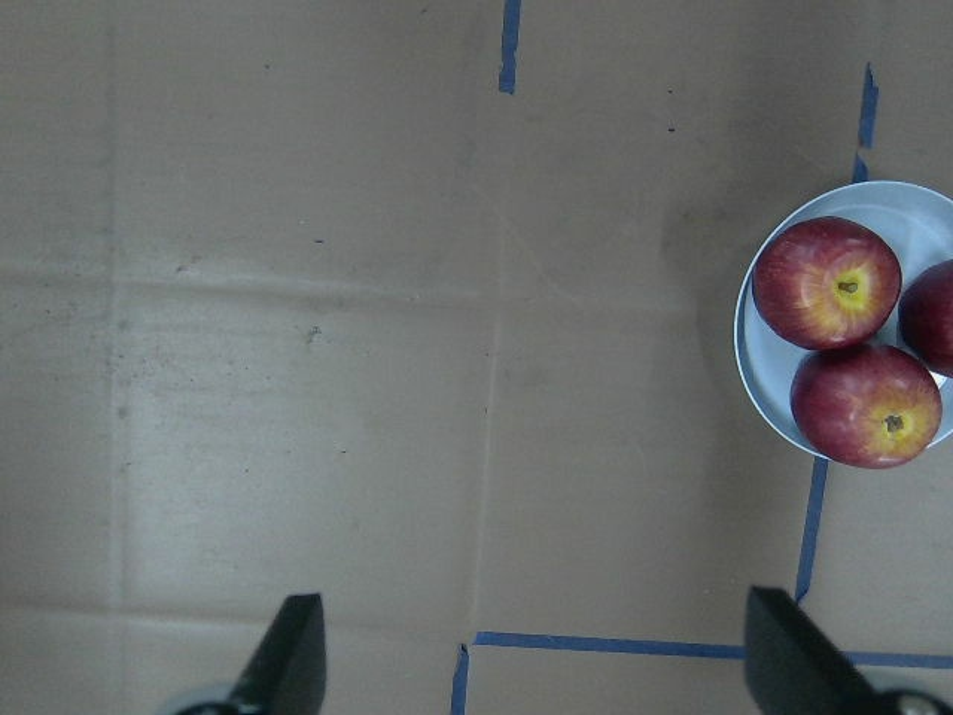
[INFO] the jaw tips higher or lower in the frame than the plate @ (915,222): lower
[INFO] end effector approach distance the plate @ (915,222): 12.2 in
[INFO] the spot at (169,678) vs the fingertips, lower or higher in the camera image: lower
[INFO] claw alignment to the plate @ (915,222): right 10.8 in / up 4.5 in
